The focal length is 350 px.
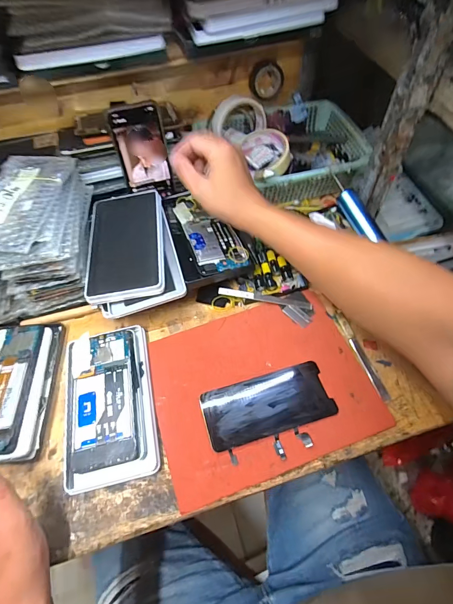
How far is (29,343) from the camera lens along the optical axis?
0.445 metres

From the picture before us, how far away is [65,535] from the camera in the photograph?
349 mm

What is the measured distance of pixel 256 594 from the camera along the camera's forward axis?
47.0 cm

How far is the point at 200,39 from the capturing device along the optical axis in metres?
0.435

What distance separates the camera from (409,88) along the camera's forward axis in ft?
1.219

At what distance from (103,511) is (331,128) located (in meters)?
0.672

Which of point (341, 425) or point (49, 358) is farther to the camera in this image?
point (49, 358)

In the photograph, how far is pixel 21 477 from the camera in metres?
0.378

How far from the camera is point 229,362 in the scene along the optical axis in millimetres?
437

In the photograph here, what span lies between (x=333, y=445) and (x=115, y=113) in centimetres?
50.7

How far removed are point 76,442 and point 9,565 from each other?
0.114 m

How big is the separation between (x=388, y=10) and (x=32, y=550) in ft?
2.315

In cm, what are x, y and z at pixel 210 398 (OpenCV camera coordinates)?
(-1.9, 11.6, 41.5)

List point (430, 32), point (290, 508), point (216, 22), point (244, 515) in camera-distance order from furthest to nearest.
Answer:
1. point (244, 515)
2. point (290, 508)
3. point (216, 22)
4. point (430, 32)

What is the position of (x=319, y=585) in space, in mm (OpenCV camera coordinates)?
(120, 366, 445)

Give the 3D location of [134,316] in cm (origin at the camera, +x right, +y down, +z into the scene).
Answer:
(-12.9, 2.0, 48.5)

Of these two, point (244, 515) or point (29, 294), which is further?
point (244, 515)

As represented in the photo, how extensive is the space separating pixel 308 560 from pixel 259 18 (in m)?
0.710

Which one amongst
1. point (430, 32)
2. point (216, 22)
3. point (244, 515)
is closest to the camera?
point (430, 32)

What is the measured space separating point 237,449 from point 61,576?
2.628 ft

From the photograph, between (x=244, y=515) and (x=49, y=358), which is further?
(x=244, y=515)

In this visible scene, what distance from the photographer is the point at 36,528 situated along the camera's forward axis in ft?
1.027

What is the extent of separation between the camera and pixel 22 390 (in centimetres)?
41.4
